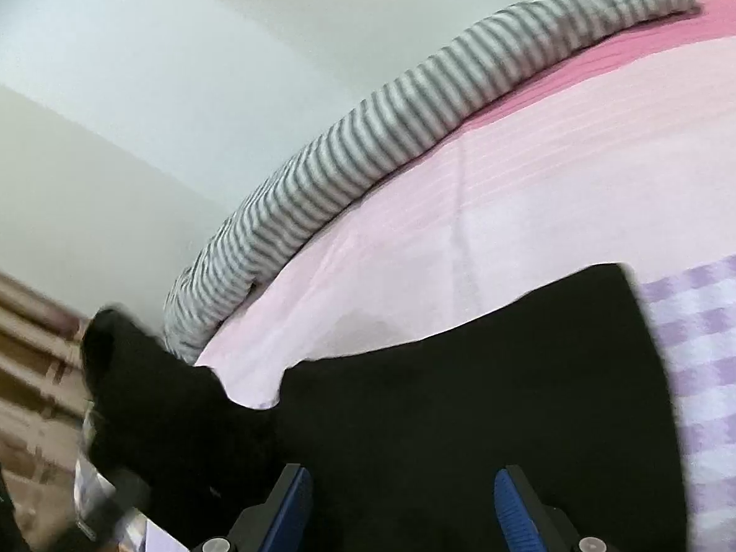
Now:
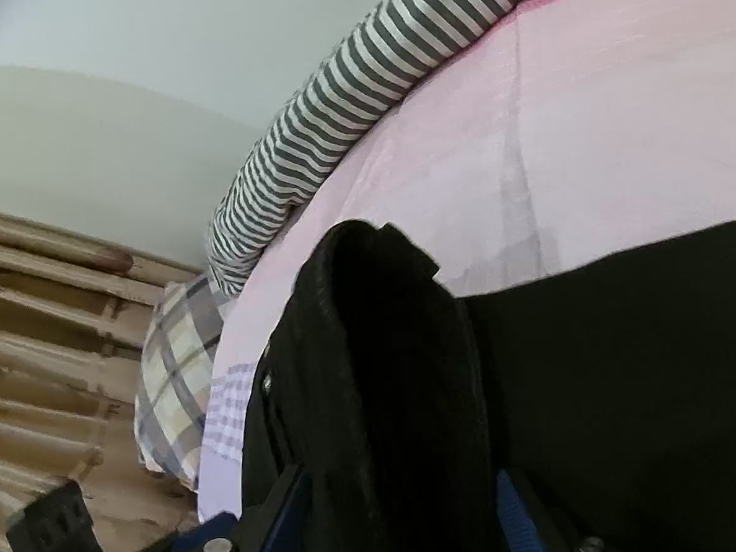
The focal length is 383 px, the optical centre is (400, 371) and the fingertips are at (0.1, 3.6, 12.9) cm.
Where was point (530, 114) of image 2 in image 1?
[473, 213]
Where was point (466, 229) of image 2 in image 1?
[425, 297]
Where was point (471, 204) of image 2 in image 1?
[428, 279]
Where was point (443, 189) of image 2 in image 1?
[404, 269]
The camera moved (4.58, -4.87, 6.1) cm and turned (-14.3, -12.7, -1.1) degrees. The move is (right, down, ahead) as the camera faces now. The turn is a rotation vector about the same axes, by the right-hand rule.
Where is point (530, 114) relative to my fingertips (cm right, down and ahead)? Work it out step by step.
Match in image 1: (473, 213)
Lens distortion: too large to triangulate
Estimated depth ≈ 16.2 cm
Right of the camera ≈ 6.9 cm
Down from the camera ≈ -13.8 cm
Offset = (right, down, depth) − fingertips = (6.9, -13.8, 16.2) − (0.1, 3.6, 12.9) = (6.8, -17.4, 3.3) cm
Between the fingers? no
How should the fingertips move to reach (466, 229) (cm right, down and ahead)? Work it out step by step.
Match in image 1: (425, 297)
Lens distortion: small
Corrected for the turn = (425, 297) rotated by (14.3, 12.7, 1.1) degrees = (522, 186)
Disparity in x = 522 − 466 = 56 px
Pixels from centre = 522 − 400 = 122 px
Depth = (focal length × move right − pixels from centre × move ahead) ÷ disparity = (383 × 4.58 − 122 × 6.1) ÷ 56 = (1754.14 − 744.2) ÷ 56 = 1009.94 ÷ 56 = 18.0 cm
Right of the camera ≈ 3.3 cm
Down from the camera ≈ -7.1 cm
Offset = (right, down, depth) − fingertips = (3.3, -7.1, 18.0) − (0.1, 3.6, 12.9) = (3.2, -10.7, 5.1) cm
Between the fingers? no
